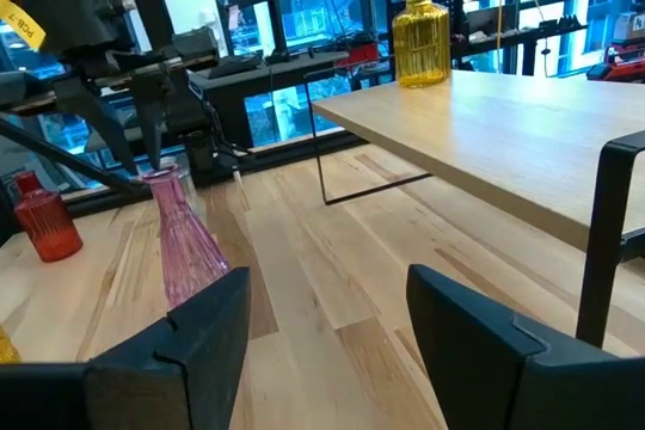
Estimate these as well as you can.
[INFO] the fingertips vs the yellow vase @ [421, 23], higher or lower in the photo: lower
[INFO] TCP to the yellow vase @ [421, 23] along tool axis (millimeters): 364
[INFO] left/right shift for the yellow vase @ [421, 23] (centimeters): right: 12
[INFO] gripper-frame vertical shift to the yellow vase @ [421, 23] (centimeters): up: 10
